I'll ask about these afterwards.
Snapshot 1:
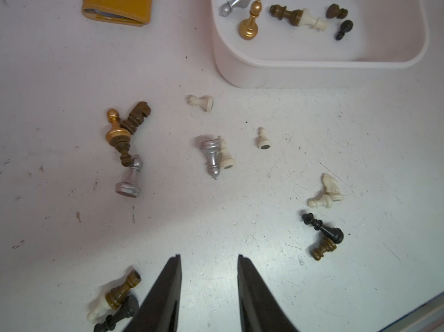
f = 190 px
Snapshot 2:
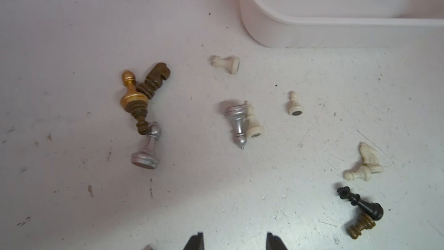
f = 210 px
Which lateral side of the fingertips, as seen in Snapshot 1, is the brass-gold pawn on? right
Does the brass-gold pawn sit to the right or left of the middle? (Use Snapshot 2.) right
